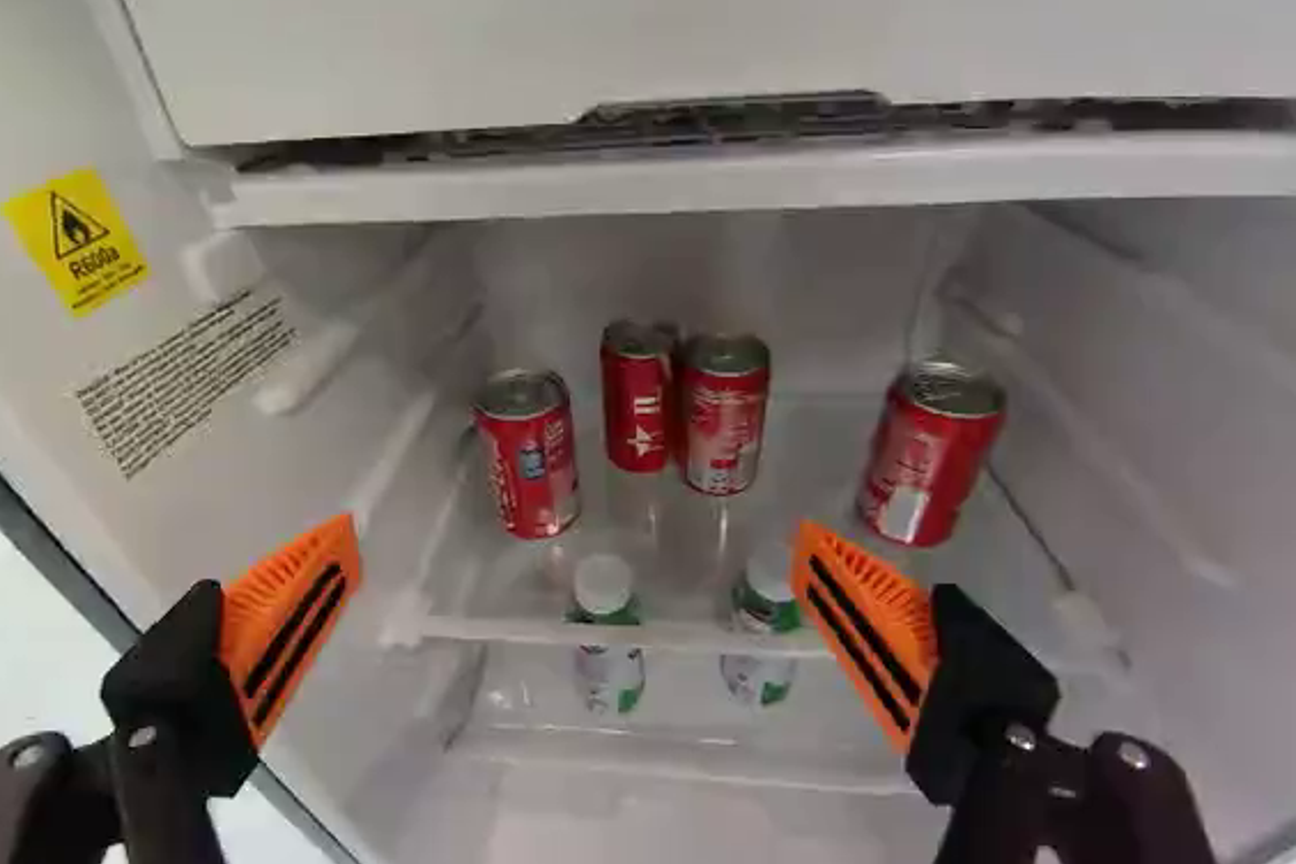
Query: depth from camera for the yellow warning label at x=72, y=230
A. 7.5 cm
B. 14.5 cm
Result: B. 14.5 cm
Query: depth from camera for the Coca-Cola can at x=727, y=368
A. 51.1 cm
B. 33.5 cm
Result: B. 33.5 cm
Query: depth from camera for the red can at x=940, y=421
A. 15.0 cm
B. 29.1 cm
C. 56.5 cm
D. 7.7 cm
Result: B. 29.1 cm
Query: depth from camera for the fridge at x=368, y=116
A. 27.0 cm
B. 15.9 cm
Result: B. 15.9 cm
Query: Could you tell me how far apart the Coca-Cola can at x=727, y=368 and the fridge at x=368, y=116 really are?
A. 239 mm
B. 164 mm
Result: A. 239 mm
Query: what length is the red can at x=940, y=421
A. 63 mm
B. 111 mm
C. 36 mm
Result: B. 111 mm
